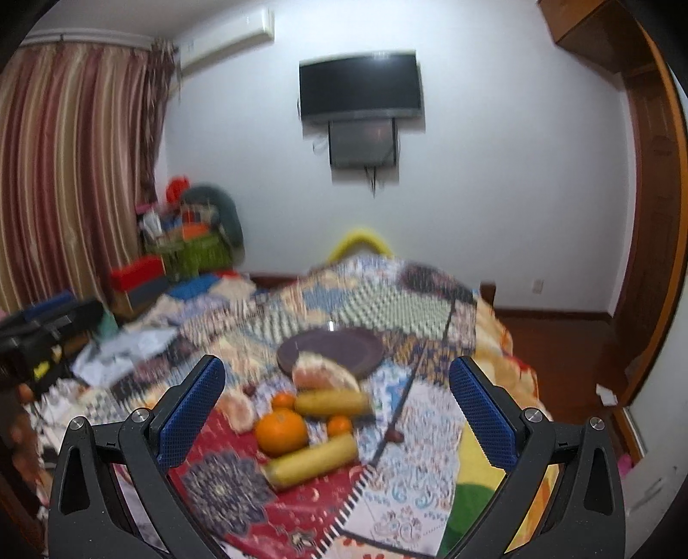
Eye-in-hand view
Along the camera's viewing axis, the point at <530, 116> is 103.5 cm out.
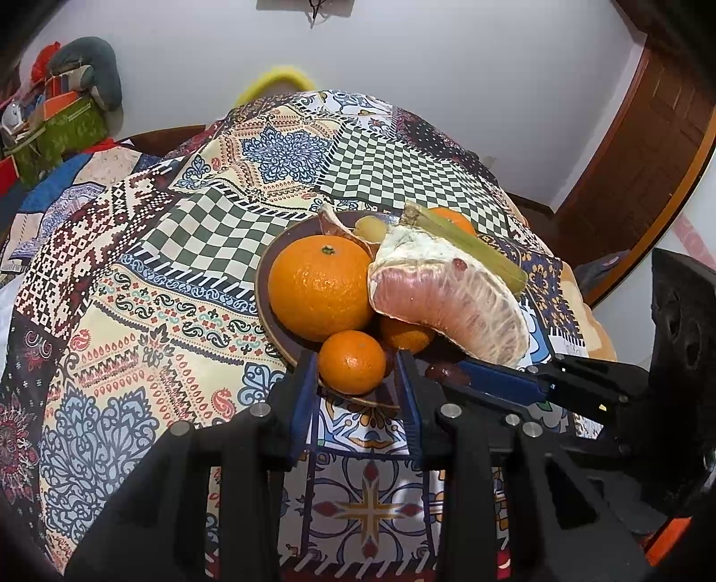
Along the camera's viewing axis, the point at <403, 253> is 14.1 cm out.
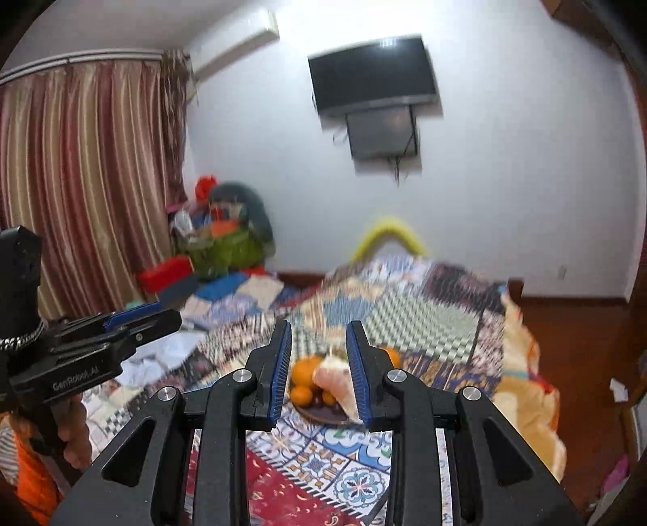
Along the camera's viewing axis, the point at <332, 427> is 31.2 cm out.
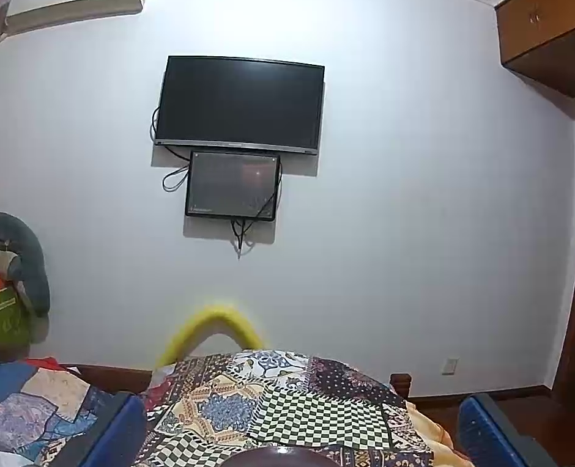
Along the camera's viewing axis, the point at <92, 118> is 157.4 cm out.
